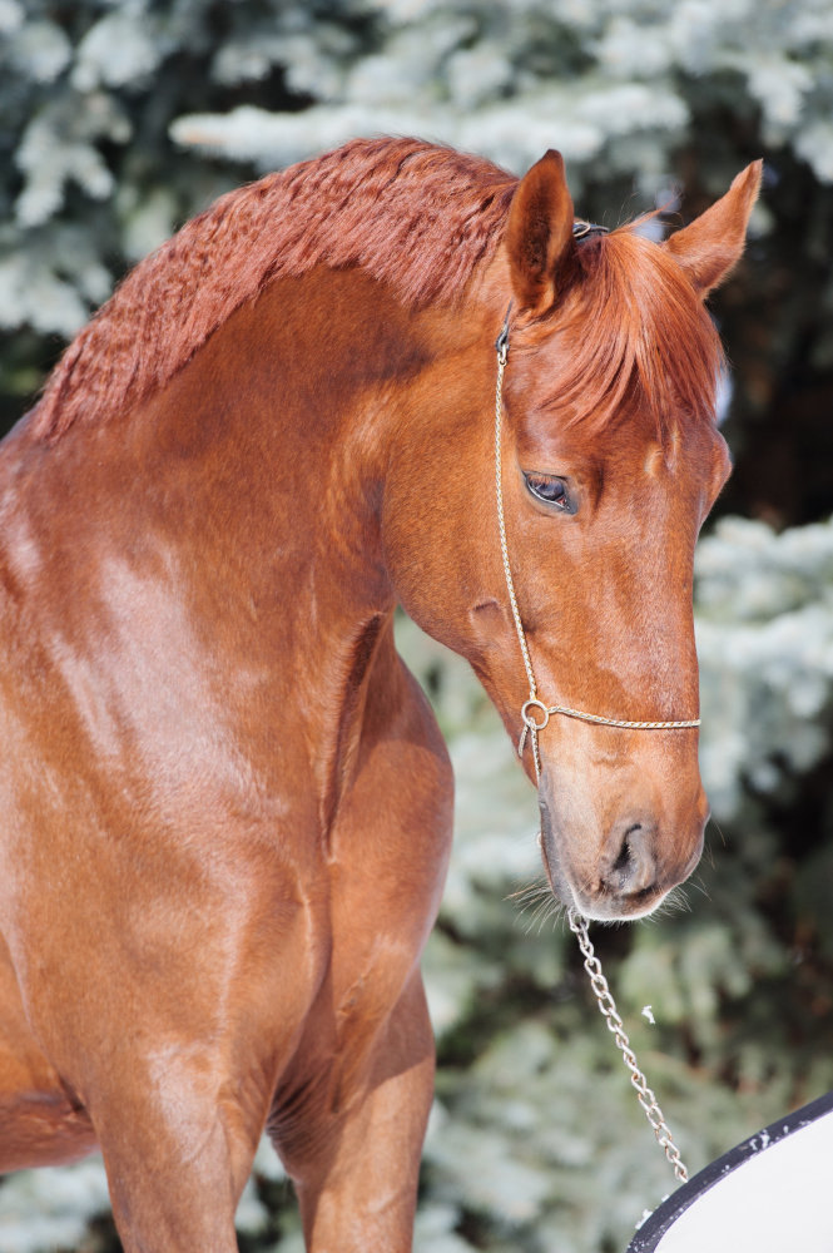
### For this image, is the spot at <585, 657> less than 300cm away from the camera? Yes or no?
yes

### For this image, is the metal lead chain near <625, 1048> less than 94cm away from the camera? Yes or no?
no

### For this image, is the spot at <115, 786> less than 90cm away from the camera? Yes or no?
no

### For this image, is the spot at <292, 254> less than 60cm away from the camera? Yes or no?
no

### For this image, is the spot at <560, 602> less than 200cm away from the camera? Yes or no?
yes

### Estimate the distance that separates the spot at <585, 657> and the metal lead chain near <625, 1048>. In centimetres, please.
39

